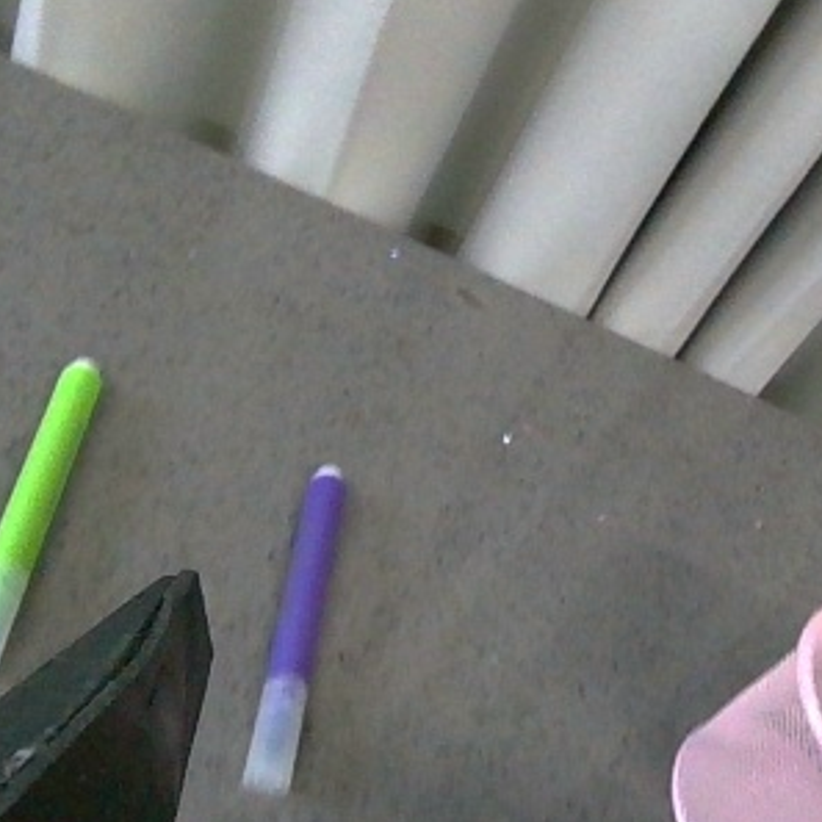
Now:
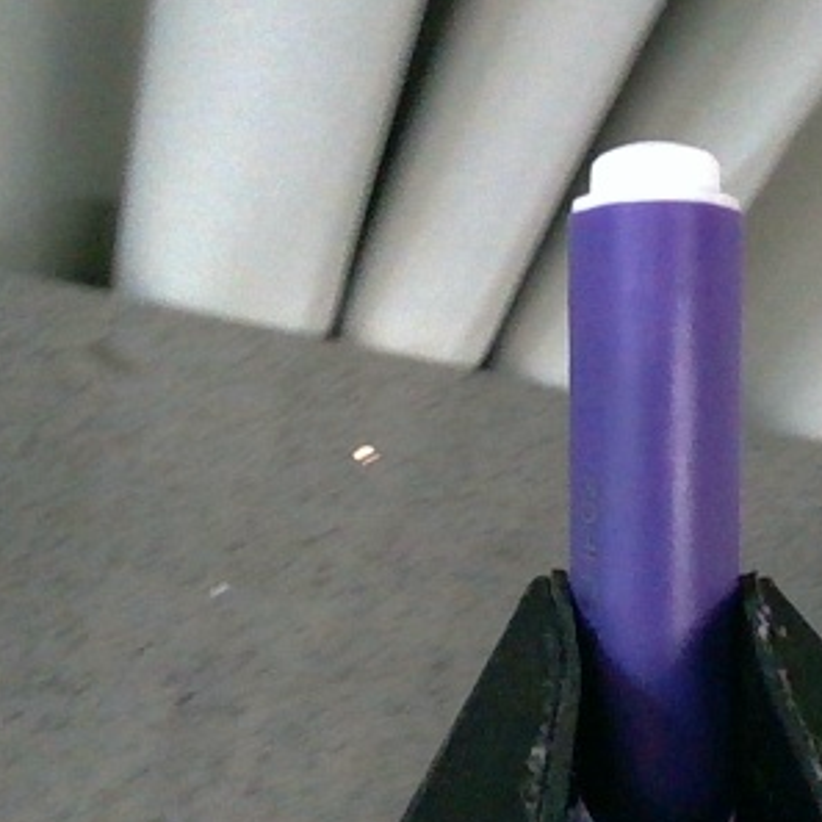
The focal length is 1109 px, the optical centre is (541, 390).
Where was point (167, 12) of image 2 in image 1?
[555, 111]
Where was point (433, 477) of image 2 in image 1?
[642, 411]
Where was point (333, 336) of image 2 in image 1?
[589, 318]
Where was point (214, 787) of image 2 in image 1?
[518, 524]
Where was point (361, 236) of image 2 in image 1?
[619, 263]
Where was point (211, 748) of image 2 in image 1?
[517, 506]
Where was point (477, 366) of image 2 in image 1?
[675, 357]
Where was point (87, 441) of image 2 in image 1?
[454, 342]
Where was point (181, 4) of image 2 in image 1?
[566, 107]
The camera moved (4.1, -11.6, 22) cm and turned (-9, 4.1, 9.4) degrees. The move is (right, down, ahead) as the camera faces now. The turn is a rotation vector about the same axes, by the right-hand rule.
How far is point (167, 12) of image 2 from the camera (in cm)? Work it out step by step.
Same point in image 1: (555, 111)
Lens distortion: small
Corrected for the turn = (555, 111) rotated by (9, -4.1, -9.4) degrees = (411, -76)
Parallax in x = 411 − 167 = 244 px
Pixels from centre = 411 − 541 = -130 px
Depth = (focal length × move right − pixels from centre × move ahead) ÷ parallax = (1109 × 4.1 − (-130) × 22) ÷ 244 = (4546.9 − (-2860)) ÷ 244 = 7406.9 ÷ 244 = 30.4 cm
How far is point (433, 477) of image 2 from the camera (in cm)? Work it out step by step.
Same point in image 1: (642, 411)
Lens distortion: small
Corrected for the turn = (642, 411) rotated by (9, -4.1, -9.4) degrees = (551, 226)
Parallax in y = 226 − 477 = -251 px
Pixels from centre = 226 − 390 = -164 px
Depth = (focal length × move down − pixels from centre × move ahead) ÷ parallax = (1109 × (-11.6) − (-164) × 22) ÷ (-251) = (-12864.4 − (-3608)) ÷ (-251) = -9256.4 ÷ (-251) = 36.9 cm
